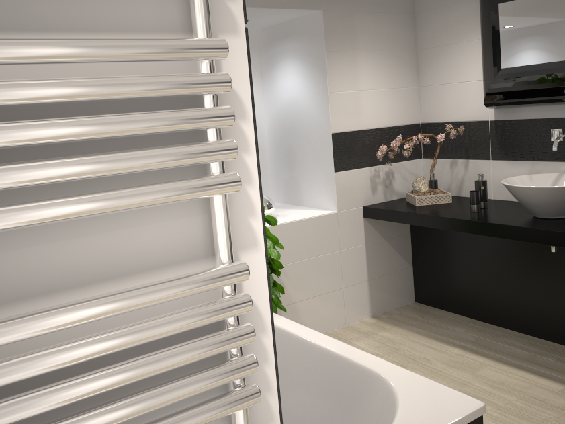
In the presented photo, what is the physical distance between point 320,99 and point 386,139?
625mm

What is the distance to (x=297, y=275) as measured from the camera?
4.08m

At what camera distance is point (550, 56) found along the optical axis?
3.36m

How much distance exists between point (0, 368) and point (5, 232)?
0.12 meters

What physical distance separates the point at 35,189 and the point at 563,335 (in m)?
3.79

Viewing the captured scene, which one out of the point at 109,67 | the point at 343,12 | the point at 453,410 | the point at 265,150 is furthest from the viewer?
the point at 265,150

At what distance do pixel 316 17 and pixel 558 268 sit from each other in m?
2.28

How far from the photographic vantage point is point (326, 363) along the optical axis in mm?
2302

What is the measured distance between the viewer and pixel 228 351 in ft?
2.18

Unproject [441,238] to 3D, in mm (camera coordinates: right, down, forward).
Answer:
(1176, 198, 4403)

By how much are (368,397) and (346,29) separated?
2.80 metres

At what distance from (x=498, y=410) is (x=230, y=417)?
107 inches

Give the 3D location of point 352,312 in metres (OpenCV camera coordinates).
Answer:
(0.51, 0.74, 4.39)

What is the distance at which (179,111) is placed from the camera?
58cm

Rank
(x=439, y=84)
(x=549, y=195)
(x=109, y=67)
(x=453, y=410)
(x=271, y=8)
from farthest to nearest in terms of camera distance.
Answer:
(x=439, y=84) > (x=271, y=8) > (x=549, y=195) > (x=453, y=410) > (x=109, y=67)

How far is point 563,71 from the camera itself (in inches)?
131

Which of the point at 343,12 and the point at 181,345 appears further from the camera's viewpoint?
the point at 343,12

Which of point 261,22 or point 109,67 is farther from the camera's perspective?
point 261,22

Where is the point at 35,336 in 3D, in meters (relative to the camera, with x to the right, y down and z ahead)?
(-0.21, 0.11, 0.53)

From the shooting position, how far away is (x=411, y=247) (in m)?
4.68

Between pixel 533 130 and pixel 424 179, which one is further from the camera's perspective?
pixel 424 179

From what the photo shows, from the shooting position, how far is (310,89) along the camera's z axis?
4.25 metres

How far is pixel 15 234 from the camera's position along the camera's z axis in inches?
21.9
